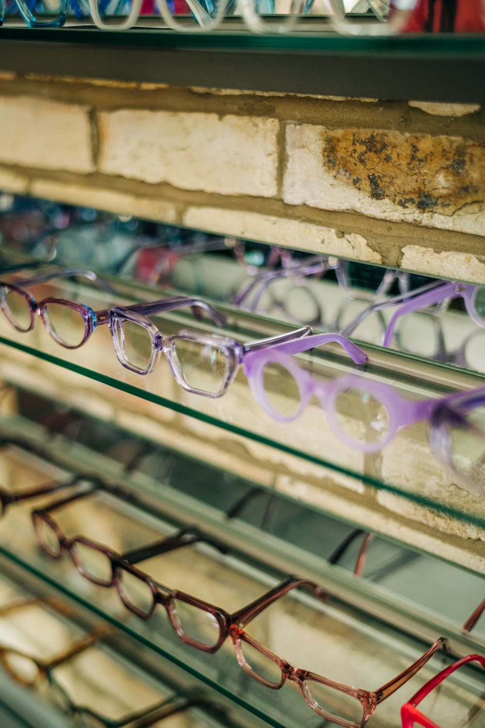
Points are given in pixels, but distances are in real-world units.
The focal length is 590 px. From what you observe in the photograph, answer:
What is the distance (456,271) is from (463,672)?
0.41m

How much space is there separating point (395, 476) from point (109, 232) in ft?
2.43

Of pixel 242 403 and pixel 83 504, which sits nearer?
pixel 242 403

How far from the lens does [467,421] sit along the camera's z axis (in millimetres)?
472

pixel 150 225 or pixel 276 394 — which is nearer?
pixel 276 394

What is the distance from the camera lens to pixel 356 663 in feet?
2.15

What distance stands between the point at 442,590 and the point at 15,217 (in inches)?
39.3

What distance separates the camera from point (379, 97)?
1.34ft

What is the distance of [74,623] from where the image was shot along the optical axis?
2.90 feet

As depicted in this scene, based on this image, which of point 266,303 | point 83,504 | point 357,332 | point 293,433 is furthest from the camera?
point 83,504

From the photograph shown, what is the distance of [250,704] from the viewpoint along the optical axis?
2.07ft

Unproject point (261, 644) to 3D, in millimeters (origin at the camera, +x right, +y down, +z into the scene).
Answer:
(21, 313, 659)

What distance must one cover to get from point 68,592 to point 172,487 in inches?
8.0

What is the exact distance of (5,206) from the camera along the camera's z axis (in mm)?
1193

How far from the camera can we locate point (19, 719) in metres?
0.79

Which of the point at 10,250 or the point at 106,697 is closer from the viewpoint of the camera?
the point at 106,697

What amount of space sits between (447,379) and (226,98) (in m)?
0.39

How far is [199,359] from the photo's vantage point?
0.61 metres

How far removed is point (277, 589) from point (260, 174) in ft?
1.64

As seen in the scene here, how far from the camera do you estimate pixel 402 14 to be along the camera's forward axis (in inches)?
13.6

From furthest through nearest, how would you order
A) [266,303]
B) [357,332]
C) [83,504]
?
1. [83,504]
2. [266,303]
3. [357,332]

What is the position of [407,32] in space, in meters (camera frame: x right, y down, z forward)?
(0.10, -0.19, 0.35)

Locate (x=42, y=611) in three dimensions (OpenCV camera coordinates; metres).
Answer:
(-0.31, 0.38, 0.91)
